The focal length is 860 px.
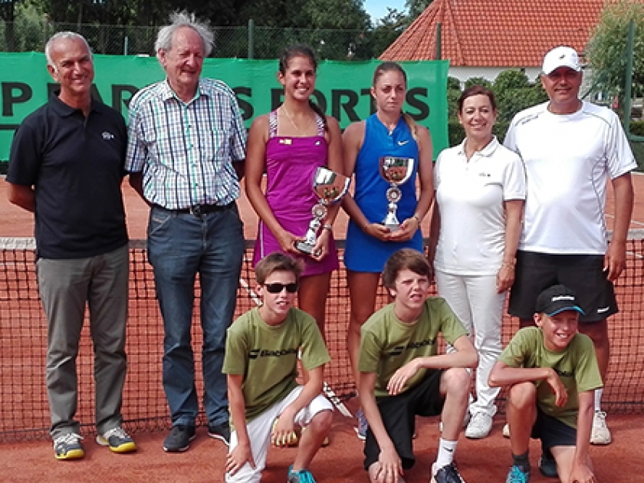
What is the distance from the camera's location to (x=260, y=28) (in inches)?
577

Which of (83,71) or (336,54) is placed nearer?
(83,71)

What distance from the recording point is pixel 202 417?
14.9 feet

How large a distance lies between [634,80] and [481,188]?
22.6 metres

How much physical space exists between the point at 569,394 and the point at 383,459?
88 cm

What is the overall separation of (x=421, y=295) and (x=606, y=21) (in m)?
22.7

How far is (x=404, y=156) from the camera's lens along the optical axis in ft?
13.2

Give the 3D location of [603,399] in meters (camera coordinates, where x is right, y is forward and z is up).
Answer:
(1.62, 4.91, -0.91)

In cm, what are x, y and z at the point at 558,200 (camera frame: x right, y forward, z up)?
(108, 391, 19)

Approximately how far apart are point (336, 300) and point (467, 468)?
3660mm

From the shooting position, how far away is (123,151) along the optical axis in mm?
3938

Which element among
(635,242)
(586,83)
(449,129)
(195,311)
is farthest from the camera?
(586,83)

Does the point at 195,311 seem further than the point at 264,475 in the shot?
Yes

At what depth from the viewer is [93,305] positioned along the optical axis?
3.99m

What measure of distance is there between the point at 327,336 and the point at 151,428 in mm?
2179

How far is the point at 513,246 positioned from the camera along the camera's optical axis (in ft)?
13.0

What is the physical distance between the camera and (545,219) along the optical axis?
395cm

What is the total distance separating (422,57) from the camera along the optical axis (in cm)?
2488

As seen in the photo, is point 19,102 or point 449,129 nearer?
point 19,102

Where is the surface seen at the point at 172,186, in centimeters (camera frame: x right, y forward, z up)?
(-67, 388, 25)

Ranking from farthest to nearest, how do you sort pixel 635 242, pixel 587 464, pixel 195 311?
pixel 635 242
pixel 195 311
pixel 587 464

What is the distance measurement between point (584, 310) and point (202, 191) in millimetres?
1878

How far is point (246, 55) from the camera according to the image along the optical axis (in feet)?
50.1
